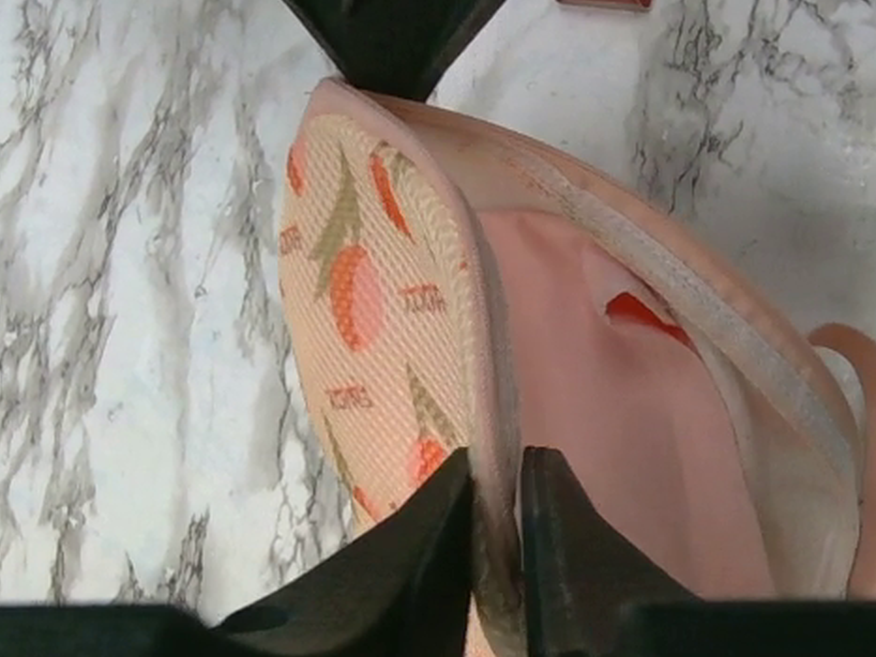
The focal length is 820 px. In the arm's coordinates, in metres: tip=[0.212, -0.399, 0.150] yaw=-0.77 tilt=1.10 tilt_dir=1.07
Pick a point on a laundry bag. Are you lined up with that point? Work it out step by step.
Laundry bag: at (366, 278)
Going straight down, the gripper lands at: (701, 475)
Gap right in the picture ~ -0.040 m
Gap up in the picture ~ 0.042 m
Picture right, in the arm's axes = (cos(yaw), sin(yaw)) = (cos(-0.77), sin(-0.77)) = (0.718, -0.696)
Picture up, in the arm's axes = (-sin(yaw), cos(yaw)) = (0.696, 0.718)
Move = gap right * picture right + gap up * picture up = -0.040 * (0.718, -0.696) + 0.042 * (0.696, 0.718) = (0.001, 0.058) m
Goal = tip + move = (0.212, -0.399) + (0.001, 0.058) = (0.213, -0.341) m
Distance to move = sqrt(0.001**2 + 0.058**2) = 0.058 m
Lined up (within 0.02 m)? 0.058 >= 0.02, so no
